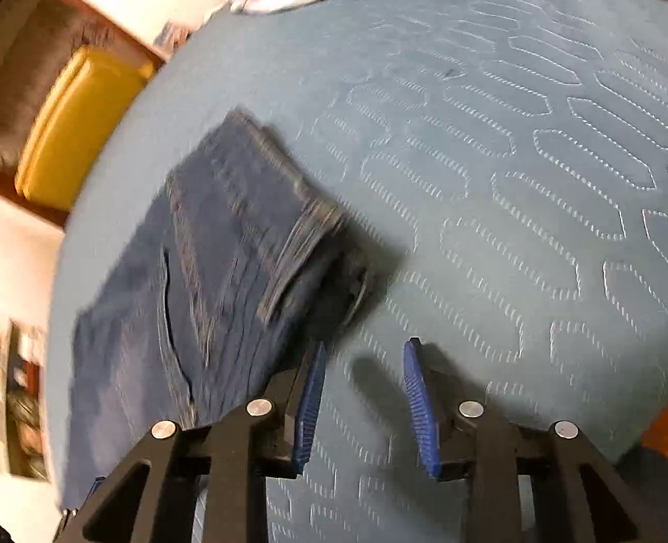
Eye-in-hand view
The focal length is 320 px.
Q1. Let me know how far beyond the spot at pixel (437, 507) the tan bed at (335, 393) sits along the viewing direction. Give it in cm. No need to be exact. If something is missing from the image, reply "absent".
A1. absent

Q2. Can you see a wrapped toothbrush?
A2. no

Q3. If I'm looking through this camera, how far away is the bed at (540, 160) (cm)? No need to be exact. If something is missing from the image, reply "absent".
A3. The estimated depth of the bed at (540, 160) from the camera is 12 cm.

